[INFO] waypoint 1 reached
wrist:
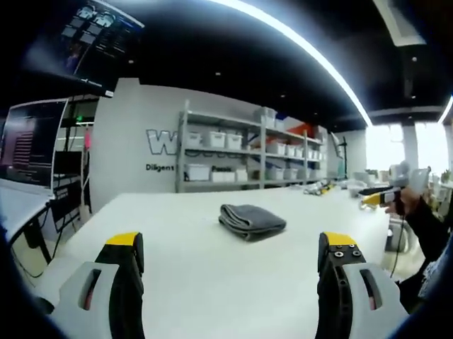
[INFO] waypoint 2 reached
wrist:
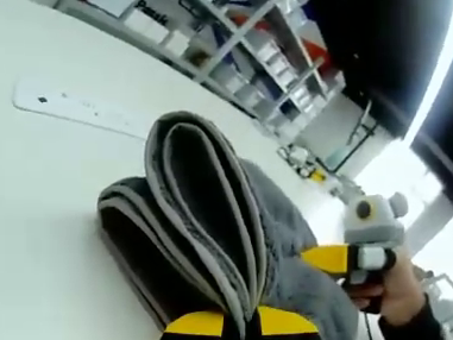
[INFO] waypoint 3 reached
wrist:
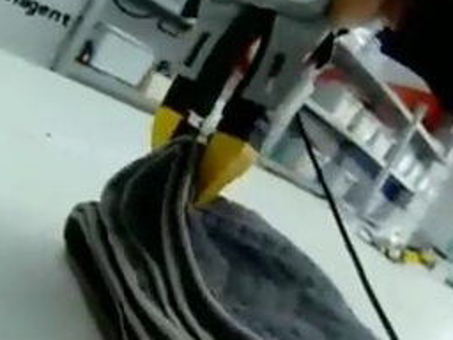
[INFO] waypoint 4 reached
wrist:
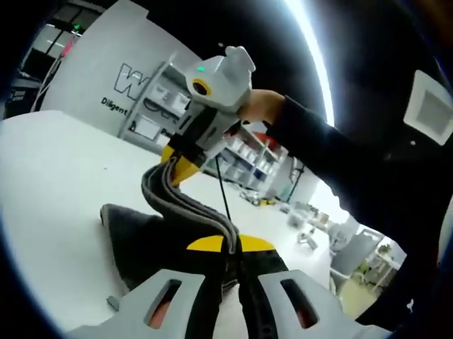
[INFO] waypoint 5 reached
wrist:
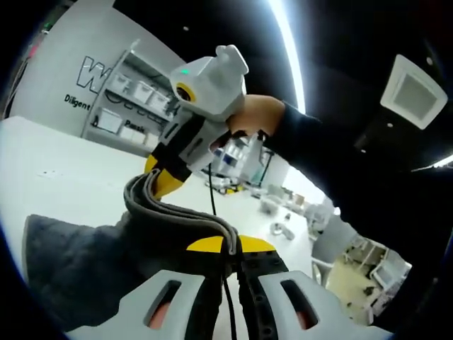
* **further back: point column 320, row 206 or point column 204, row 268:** Point column 320, row 206.
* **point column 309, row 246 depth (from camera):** 57cm.
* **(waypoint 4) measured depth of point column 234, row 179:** 360cm.
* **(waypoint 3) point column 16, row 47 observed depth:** 214cm.
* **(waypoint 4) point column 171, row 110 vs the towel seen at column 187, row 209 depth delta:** 176cm.
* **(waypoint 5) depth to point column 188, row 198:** 63cm.
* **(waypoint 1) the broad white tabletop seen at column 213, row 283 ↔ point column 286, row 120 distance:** 475cm.
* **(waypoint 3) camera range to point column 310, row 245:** 62cm.
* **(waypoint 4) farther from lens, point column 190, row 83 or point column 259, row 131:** Point column 259, row 131.
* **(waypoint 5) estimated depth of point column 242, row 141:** 456cm.
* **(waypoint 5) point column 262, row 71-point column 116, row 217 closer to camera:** Point column 116, row 217.
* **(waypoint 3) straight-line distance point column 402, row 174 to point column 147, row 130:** 371cm.
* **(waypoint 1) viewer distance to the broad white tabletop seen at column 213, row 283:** 22cm.
